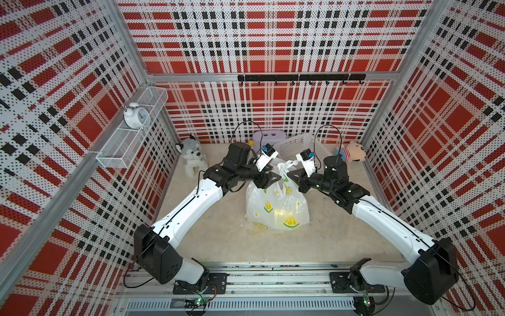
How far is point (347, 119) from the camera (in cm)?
114.8
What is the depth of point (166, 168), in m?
1.132
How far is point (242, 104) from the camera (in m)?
1.060
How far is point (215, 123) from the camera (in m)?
1.159
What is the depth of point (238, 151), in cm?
56.6
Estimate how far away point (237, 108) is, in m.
1.081
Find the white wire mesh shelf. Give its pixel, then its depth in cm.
(153, 99), 91.8 cm
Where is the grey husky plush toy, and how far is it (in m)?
(195, 160), 1.009 m
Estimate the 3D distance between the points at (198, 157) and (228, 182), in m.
0.510
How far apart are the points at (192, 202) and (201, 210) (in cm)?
3.4
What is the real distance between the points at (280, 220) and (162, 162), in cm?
73.3
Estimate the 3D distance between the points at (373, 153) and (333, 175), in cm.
74.3
